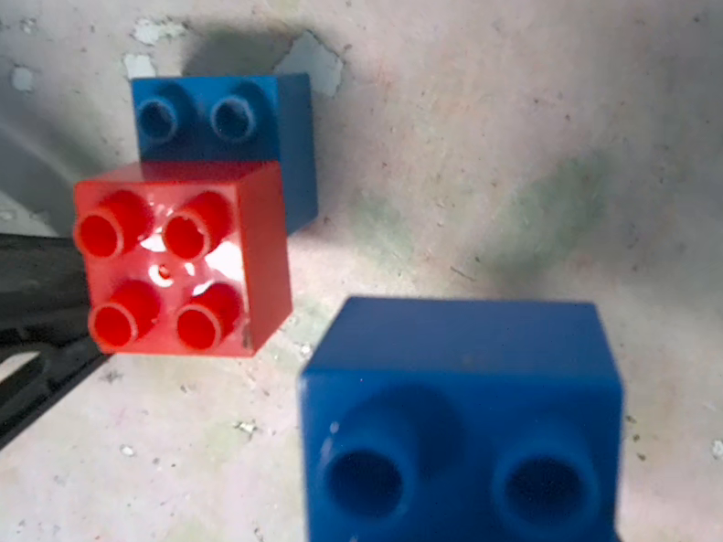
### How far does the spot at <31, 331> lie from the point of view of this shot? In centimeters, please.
13.6

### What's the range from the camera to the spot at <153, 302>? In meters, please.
0.128

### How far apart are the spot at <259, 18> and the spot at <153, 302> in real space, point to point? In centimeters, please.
6.3

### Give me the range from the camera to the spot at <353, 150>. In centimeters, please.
14.5

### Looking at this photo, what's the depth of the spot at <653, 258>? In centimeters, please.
13.4

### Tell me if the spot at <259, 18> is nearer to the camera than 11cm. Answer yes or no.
no

